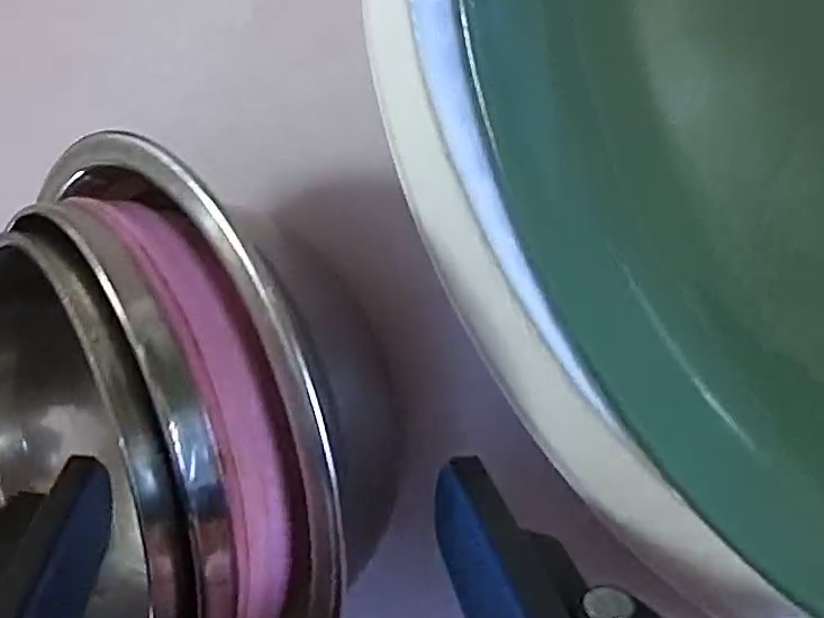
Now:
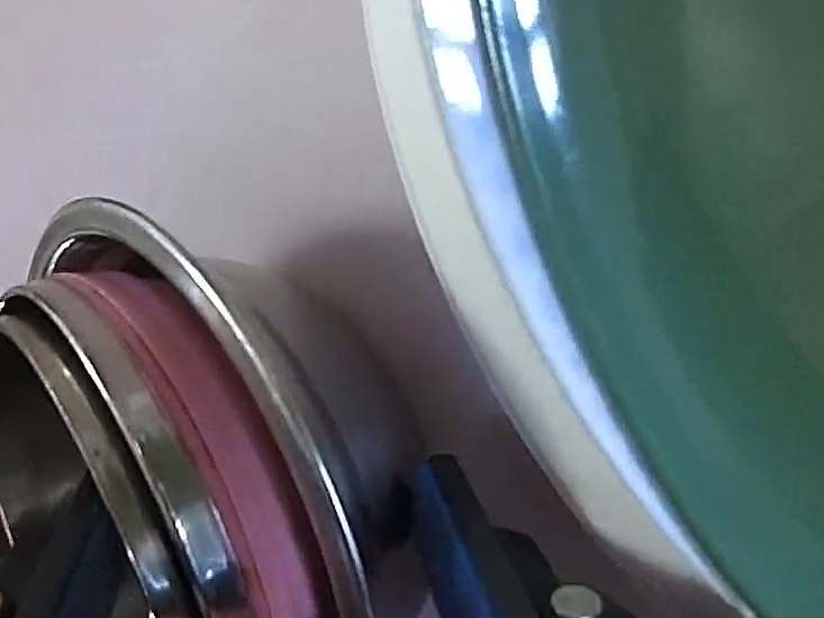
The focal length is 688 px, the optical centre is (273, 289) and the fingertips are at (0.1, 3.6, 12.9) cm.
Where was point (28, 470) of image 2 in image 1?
[16, 392]
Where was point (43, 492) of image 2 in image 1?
[35, 413]
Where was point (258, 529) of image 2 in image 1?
[243, 440]
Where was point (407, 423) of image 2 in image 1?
[382, 368]
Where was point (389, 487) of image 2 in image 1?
[367, 424]
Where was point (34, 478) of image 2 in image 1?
[27, 395]
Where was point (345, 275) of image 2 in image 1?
[332, 228]
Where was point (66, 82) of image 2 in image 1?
[76, 50]
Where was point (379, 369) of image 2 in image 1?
[359, 316]
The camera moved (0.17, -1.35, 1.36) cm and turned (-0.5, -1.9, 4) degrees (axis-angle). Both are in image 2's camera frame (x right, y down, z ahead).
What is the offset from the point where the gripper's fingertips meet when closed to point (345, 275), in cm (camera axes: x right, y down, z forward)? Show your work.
Same point in image 1: (332, 228)
Lens distortion: small
Without the rotation = (332, 228) rotated by (0.5, 1.9, -4) degrees = (350, 217)
Parallax in y = 217 − 275 = -58 px
Pixels from centre = 217 − 289 = -72 px
Depth = (focal length × move down − pixels from centre × move ahead) ÷ parallax = (688 × (-1.35) − (-72) × 1.36) ÷ (-58) = (-928.8 − (-97.92)) ÷ (-58) = -830.88 ÷ (-58) = 14.3 cm
Right of the camera = (x − centre x) × depth ÷ focal length = (345 − 273) × 14.3 ÷ 688 = 1.5 cm
Down from the camera = (y − centre y) × depth ÷ focal length = (275 − 289) × 14.3 ÷ 688 = -0.3 cm
From the fingertips = (right, down, depth) − fingertips = (1.5, -0.3, 14.3) − (0.1, 3.6, 12.9) = (1.4, -3.9, 1.4) cm
Is that point where the fingertips would close? no
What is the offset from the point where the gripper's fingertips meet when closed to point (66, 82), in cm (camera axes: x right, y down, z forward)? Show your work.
Same point in image 1: (76, 50)
Lens distortion: too large to triangulate
Depth by eye ≈ 25.6 cm
Right of the camera ≈ -8.2 cm
Down from the camera ≈ -8.2 cm
From the fingertips = (right, down, depth) − fingertips = (-8.2, -8.2, 25.6) − (0.1, 3.6, 12.9) = (-8.3, -11.8, 12.7) cm
Is that point where the fingertips would close? no
